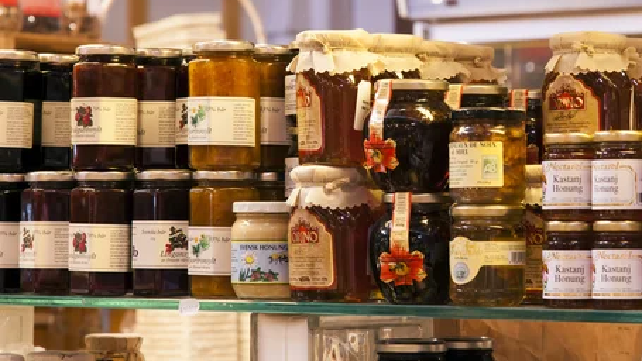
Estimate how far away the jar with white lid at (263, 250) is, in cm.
173.2
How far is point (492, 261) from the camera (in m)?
1.580
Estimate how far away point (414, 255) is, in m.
1.622
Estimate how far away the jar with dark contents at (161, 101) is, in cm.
187.0
